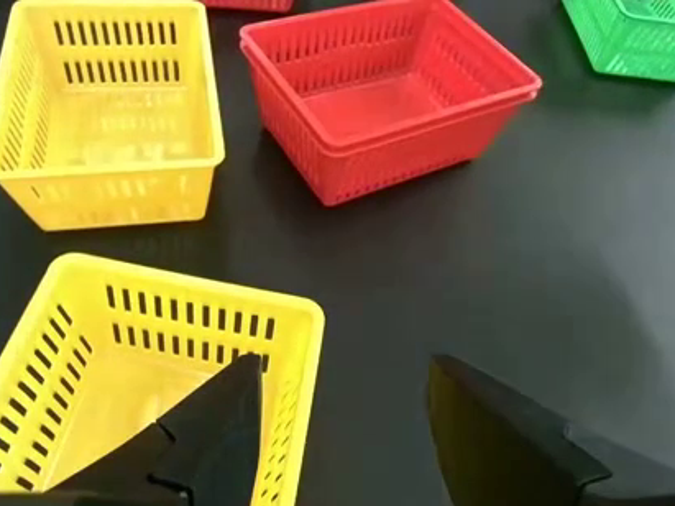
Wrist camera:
- If you stood in front of the camera looking at it, would the green basket near <659, 40> be on your right?
= no
- Would cropping away the right half of the photo leave the green basket near <659, 40> in it?
= no
